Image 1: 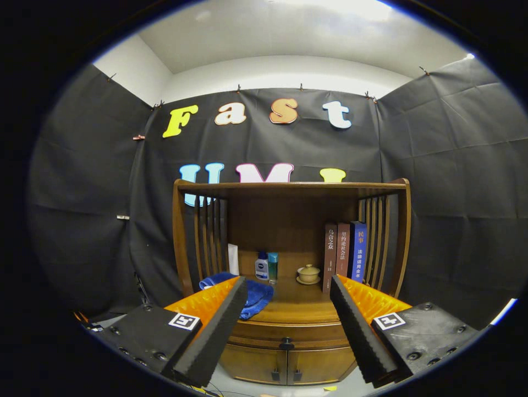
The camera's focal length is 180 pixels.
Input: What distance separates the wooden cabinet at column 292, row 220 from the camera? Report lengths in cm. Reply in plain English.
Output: Somewhere near 68.3 cm.
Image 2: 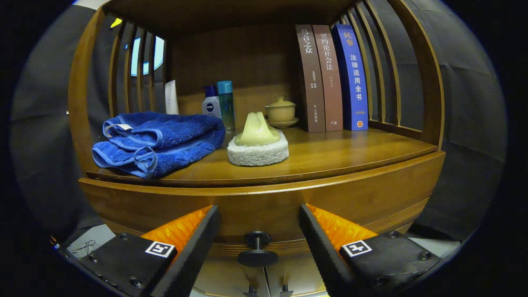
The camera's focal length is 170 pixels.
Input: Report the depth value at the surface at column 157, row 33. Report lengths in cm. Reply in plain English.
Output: 31.0 cm or so.
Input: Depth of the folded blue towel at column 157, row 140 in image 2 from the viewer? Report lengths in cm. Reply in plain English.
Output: Its depth is about 16.6 cm.
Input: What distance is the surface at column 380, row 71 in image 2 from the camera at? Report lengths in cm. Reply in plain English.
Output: Maybe 24.9 cm.
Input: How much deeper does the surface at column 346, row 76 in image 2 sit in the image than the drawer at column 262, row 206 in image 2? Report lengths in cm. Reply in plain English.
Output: Around 14.6 cm deeper.
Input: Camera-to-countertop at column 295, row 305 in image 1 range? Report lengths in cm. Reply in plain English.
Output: Looks like 42.0 cm.
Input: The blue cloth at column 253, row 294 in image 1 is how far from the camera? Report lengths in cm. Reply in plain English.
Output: It's about 42.1 cm away.
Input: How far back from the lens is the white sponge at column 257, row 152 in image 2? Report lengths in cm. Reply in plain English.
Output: That's 17.6 cm.
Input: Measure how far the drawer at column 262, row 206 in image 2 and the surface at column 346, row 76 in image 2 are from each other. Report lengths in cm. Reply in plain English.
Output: I'd say 30.6 cm.
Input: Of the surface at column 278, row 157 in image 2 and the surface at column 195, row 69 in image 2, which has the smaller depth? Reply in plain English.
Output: It looks like the surface at column 278, row 157 in image 2 is nearer.
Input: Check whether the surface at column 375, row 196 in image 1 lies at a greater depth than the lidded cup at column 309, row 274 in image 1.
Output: No.
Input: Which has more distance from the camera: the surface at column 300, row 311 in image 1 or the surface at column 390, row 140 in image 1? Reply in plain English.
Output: Farther: the surface at column 390, row 140 in image 1
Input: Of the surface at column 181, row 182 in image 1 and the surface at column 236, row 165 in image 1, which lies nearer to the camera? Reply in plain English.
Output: The closer one is the surface at column 181, row 182 in image 1.
